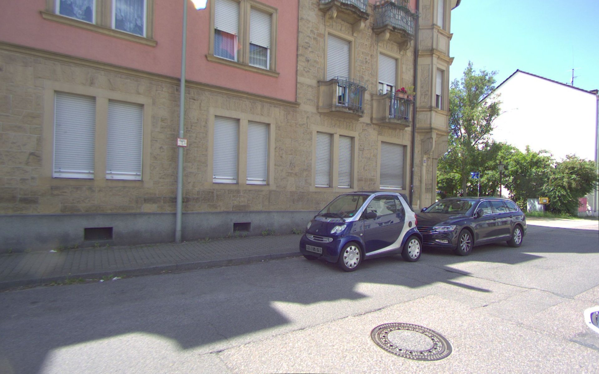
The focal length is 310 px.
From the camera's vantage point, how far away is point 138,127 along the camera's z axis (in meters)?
7.69

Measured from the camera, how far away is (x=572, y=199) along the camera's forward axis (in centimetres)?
2284

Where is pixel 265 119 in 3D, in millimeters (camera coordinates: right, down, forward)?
(-1125, -2050, 9381)

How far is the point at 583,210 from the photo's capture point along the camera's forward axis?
25.7 meters

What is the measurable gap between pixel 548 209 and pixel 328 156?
23.7 meters

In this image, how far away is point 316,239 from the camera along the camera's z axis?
20.7 ft

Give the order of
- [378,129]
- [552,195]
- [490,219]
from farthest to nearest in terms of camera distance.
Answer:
1. [552,195]
2. [378,129]
3. [490,219]

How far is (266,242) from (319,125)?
14.4ft

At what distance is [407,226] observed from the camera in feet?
22.6

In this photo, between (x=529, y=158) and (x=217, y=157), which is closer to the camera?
(x=217, y=157)

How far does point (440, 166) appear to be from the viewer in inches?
1016

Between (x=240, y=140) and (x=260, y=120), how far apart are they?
0.93 metres

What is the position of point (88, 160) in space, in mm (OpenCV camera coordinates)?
(-4990, -651, 7187)

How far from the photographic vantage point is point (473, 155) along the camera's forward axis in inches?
966

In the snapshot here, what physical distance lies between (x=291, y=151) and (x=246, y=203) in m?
2.21

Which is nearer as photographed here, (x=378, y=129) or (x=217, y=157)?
(x=217, y=157)

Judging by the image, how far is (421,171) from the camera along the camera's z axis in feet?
44.2

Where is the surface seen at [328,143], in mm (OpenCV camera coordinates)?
(950, -1582, 10941)

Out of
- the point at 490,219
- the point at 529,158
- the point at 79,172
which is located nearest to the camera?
the point at 79,172

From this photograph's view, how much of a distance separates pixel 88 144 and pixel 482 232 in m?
10.2

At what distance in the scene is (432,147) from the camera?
13923 mm

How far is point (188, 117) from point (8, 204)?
4108mm
